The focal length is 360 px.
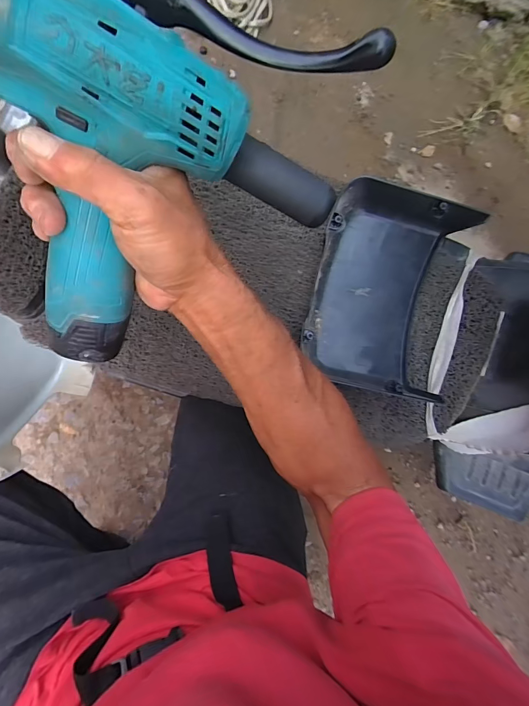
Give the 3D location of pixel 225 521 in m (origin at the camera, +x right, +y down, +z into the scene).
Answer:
(-0.054, 0.232, 0.495)

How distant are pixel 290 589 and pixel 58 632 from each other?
292 millimetres

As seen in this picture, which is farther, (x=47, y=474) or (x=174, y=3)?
(x=47, y=474)

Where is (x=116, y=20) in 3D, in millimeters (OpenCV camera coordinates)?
(-65, -146, 159)

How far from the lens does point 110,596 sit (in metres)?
0.47

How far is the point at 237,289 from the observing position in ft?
0.81

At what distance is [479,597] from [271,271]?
896 mm

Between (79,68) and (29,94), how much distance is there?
0.03 metres

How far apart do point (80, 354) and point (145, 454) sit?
627mm

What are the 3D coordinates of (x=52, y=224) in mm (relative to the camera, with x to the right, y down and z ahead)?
(-116, -71, 198)

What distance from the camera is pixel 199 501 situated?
0.53 metres

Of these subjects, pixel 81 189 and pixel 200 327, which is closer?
pixel 81 189

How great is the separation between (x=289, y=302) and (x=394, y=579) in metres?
0.29

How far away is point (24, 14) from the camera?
0.15 m

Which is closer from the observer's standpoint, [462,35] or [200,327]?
[200,327]

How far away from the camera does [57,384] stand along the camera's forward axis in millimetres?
624

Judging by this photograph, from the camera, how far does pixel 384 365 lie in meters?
0.43

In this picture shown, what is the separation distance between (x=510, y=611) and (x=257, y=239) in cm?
98.2

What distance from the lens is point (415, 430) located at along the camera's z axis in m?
0.46

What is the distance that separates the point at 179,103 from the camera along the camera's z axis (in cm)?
17.6

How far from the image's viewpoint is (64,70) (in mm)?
162

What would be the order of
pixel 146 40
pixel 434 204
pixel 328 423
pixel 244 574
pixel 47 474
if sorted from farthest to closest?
pixel 47 474 > pixel 244 574 > pixel 434 204 > pixel 328 423 > pixel 146 40

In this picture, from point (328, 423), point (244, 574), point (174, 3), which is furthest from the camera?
point (244, 574)
